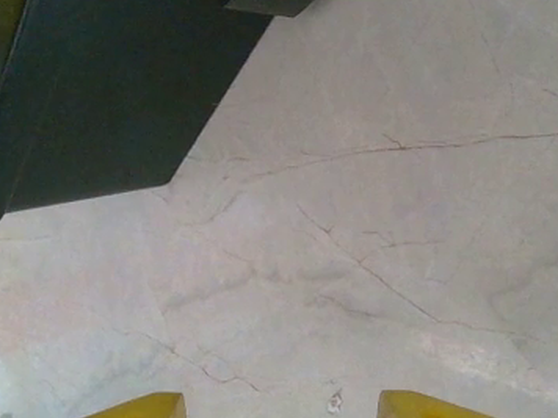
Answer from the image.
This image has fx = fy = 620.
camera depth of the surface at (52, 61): 16 cm
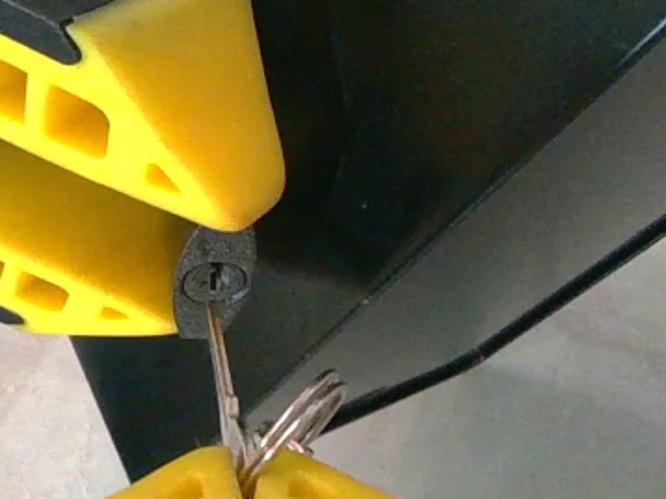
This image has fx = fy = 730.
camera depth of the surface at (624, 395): 30 cm
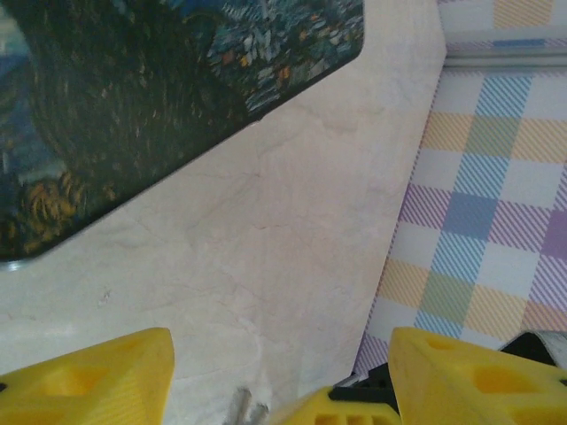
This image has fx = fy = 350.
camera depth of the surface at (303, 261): 43 cm
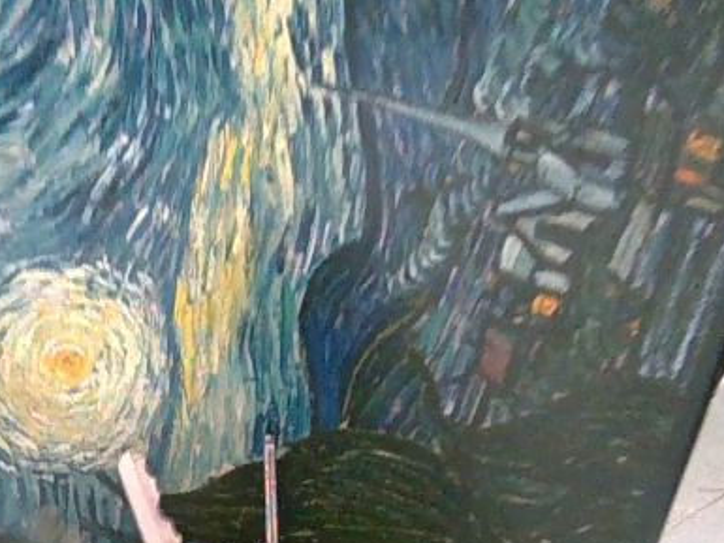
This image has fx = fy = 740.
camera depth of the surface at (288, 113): 11 cm
